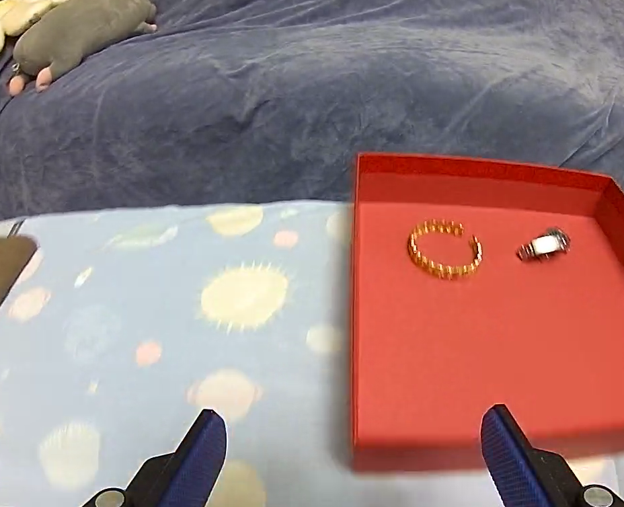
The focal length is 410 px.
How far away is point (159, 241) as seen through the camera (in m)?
0.333

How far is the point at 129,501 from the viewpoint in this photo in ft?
0.221

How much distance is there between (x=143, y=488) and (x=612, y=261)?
0.369 m

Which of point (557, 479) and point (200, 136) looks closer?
point (557, 479)

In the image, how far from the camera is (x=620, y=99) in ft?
2.126

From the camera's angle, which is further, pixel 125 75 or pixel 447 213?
pixel 125 75

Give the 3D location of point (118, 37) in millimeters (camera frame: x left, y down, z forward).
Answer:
(517, -578, 909)

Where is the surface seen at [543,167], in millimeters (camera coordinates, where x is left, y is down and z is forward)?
(-195, -80, 314)

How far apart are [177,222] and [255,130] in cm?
43.6

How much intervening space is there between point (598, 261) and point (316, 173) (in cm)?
54.6

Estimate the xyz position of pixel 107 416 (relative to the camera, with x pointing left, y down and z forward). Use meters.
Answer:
(0.127, 0.094, 0.218)

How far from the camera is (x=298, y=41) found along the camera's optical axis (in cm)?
79.3

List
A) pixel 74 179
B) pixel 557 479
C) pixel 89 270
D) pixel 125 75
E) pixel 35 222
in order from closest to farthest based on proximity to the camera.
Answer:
pixel 557 479, pixel 89 270, pixel 35 222, pixel 125 75, pixel 74 179

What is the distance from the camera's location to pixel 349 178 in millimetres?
759

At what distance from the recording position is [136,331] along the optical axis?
265 millimetres

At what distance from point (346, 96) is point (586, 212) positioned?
474 mm

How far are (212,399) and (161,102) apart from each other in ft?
2.189

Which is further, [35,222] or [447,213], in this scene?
[35,222]

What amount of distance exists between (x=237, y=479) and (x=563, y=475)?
16.8 cm

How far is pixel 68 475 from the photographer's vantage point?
0.188 metres

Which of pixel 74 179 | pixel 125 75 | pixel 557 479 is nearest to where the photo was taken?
pixel 557 479

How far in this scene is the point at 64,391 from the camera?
0.231m

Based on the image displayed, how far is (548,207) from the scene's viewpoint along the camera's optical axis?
13.24 inches
